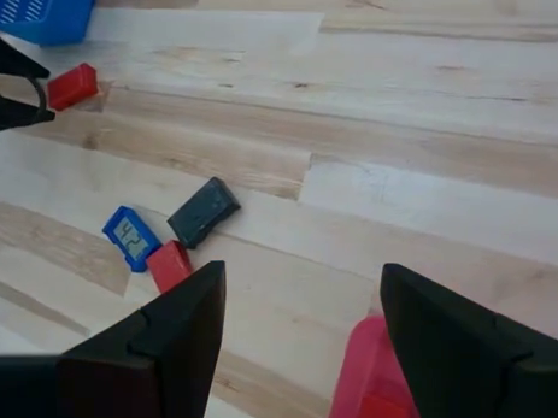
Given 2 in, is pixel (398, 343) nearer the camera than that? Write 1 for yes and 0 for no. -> 0
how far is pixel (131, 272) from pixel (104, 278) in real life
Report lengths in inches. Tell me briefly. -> From pixel (104, 278) to pixel (131, 272) it is 1.4 in.
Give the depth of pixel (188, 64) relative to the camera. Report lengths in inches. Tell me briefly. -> The depth of pixel (188, 64) is 16.2 in.
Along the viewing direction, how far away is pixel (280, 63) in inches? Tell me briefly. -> Pixel (280, 63) is at a depth of 14.6 in.
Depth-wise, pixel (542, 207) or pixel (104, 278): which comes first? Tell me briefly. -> Of pixel (542, 207) and pixel (104, 278), the one in front from the camera's view is pixel (542, 207).
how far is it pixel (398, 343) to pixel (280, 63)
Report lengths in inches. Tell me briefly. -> The 3D distance between pixel (398, 343) and pixel (280, 63) comes to 12.8 in.
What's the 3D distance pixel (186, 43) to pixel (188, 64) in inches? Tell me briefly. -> Between pixel (186, 43) and pixel (188, 64), the distance is 1.0 in.
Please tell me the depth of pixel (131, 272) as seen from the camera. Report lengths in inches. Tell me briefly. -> Seen from the camera, pixel (131, 272) lies at a depth of 15.2 in.
